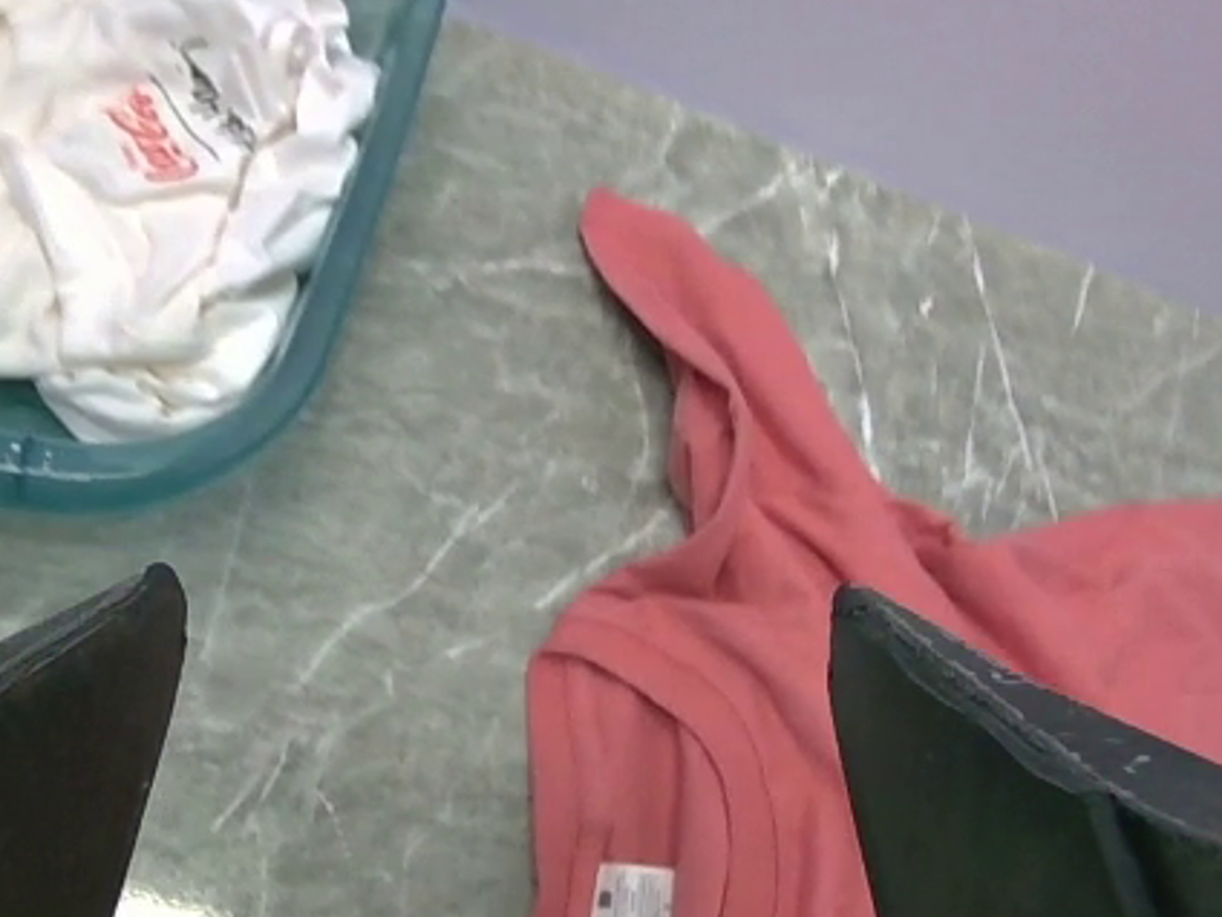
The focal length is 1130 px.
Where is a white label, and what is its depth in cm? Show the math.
Position in the image: (629, 898)
Opposite edges: (594, 899), (672, 907)
Size in pixels = sqrt((672 - 594)^2 + (907 - 899)^2) = 78 px
True size: about 2.8 cm
Depth = focal length * true size / size in pixels = 1130 * 2.8 / 78 = 40.6 cm
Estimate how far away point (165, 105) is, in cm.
46.2
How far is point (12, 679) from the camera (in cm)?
10.4
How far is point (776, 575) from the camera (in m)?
0.465
